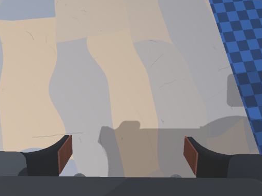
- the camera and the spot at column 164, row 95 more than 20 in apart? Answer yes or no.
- no
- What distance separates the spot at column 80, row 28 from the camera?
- ~8.0 in
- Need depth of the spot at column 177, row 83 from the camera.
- ~7.8 in
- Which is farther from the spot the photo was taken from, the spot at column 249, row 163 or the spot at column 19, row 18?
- the spot at column 19, row 18
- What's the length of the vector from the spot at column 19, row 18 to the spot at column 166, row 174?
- ~7.8 in
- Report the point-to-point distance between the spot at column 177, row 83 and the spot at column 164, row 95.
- ~0.7 in
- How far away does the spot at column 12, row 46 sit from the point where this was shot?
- ~7.5 in
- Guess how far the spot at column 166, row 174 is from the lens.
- ~6.9 in
